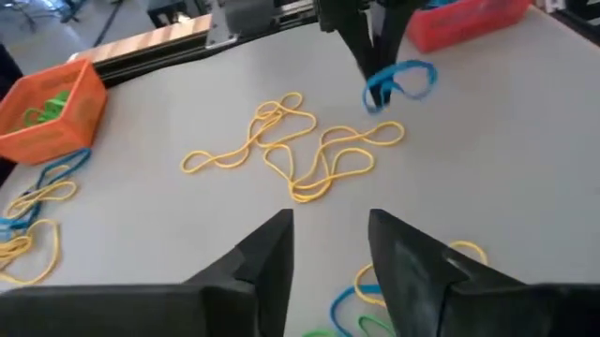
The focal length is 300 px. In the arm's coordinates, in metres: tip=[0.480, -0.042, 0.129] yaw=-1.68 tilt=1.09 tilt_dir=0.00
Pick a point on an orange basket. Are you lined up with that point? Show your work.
Orange basket: pixel (32, 144)
Spot straight below the gripper: (358, 324)
Error right in the image ~ -0.368 m
Error up in the image ~ 0.211 m
Image right, in the arm's axes = (cos(yaw), sin(yaw)) = (cos(-1.68), sin(-1.68)) = (-0.109, -0.994)
Image up, in the arm's axes = (-sin(yaw), cos(yaw)) = (0.994, -0.109)
Move = error right * image right + error up * image up = -0.368 * (-0.109, -0.994) + 0.211 * (0.994, -0.109) = (0.250, 0.343) m
Goal = tip + move = (0.480, -0.042) + (0.250, 0.343) = (0.730, 0.301) m
Length of the move = sqrt(0.250**2 + 0.343**2) = 0.424 m
Lined up (within 0.02 m)? 0.424 >= 0.02, so no
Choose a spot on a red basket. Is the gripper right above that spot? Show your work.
Red basket: pixel (444, 26)
Spot straight below the gripper: (358, 324)
Error right in the image ~ 0.137 m
Error up in the image ~ 0.293 m
Image right, in the arm's axes = (cos(yaw), sin(yaw)) = (cos(-1.68), sin(-1.68)) = (-0.109, -0.994)
Image up, in the arm's axes = (-sin(yaw), cos(yaw)) = (0.994, -0.109)
Move = error right * image right + error up * image up = 0.137 * (-0.109, -0.994) + 0.293 * (0.994, -0.109) = (0.276, -0.168) m
Goal = tip + move = (0.480, -0.042) + (0.276, -0.168) = (0.756, -0.210) m
Length of the move = sqrt(0.276**2 + (-0.168)**2) = 0.323 m
Lined up (within 0.02 m)? 0.323 >= 0.02, so no
